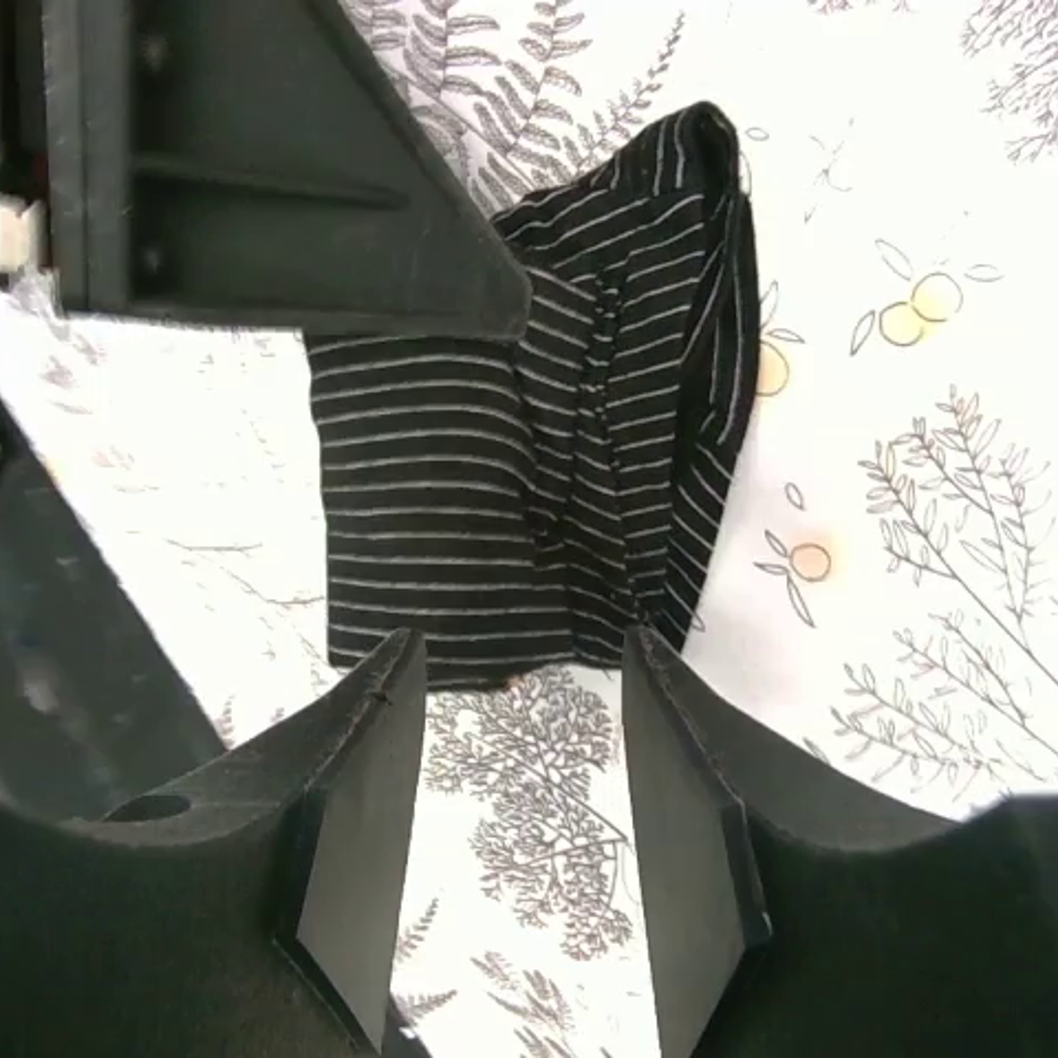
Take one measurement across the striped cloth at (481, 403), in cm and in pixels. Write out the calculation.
True size: about 9.6 cm
Edges: (314, 415), (754, 384)
Size in the image = sqrt((754 - 314)^2 + (415 - 384)^2) = 441 px
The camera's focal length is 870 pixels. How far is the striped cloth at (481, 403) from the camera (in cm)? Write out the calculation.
Depth = focal length * true size / size in the image = 870 * 9.6 / 441 = 18.9 cm
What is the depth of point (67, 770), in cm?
31.2
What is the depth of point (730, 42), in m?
0.180
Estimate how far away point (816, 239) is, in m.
0.177
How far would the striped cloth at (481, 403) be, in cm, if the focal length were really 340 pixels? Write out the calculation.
Depth = focal length * true size / size in the image = 340 * 9.6 / 441 = 7.4 cm
